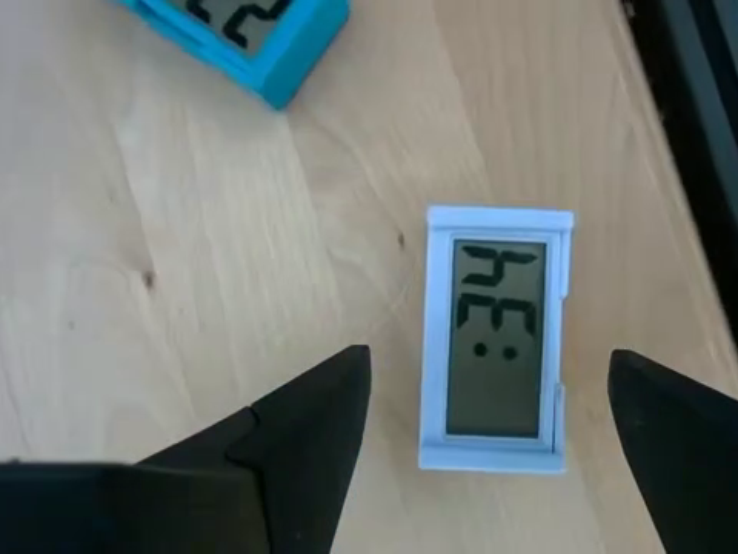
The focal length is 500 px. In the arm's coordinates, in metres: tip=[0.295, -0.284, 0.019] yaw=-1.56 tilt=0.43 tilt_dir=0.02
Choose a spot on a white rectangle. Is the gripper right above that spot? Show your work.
White rectangle: pixel (500, 337)
Going straight down, the gripper lands at: (484, 365)
Error right in the image: about 0.003 m
Error up in the image: about 0.007 m
Image right, in the arm's axes = (cos(yaw), sin(yaw)) = (cos(-1.56), sin(-1.56)) = (0.011, -1.000)
Image up, in the arm's axes = (-sin(yaw), cos(yaw)) = (1.000, 0.011)
Move = error right * image right + error up * image up = 0.003 * (0.011, -1.000) + 0.007 * (1.000, 0.011) = (0.007, -0.003) m
Goal = tip + move = (0.295, -0.284) + (0.007, -0.003) = (0.302, -0.287) m
Length of the move = sqrt(0.007^2 + (-0.003)^2) = 0.008 m
Lined up (within 0.02 m)? 0.008 < 0.02, so yes
